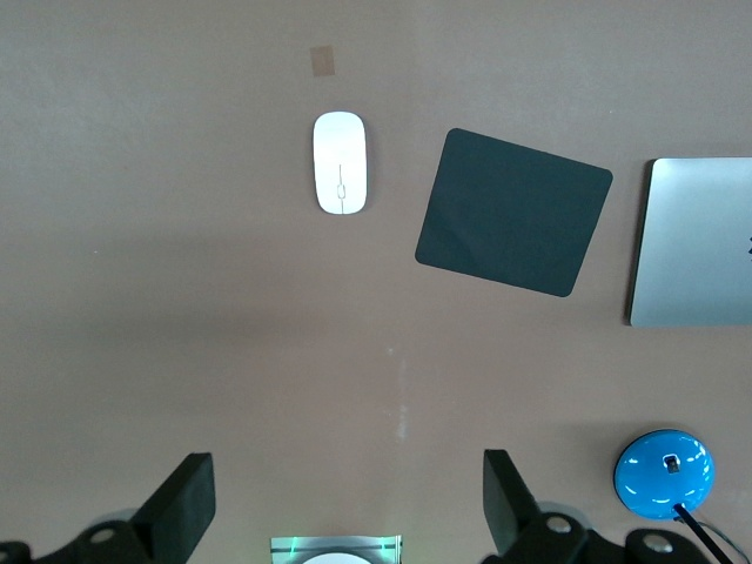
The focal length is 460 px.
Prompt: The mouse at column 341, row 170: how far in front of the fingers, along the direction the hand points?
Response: The mouse at column 341, row 170: 15 inches.

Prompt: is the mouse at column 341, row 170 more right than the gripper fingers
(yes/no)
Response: No.

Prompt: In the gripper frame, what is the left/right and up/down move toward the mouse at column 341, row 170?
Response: It's 1 inch left and 6 inches up in the gripper's frame.

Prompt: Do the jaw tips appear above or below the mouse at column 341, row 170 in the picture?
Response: In the picture, the jaw tips are below the mouse at column 341, row 170.

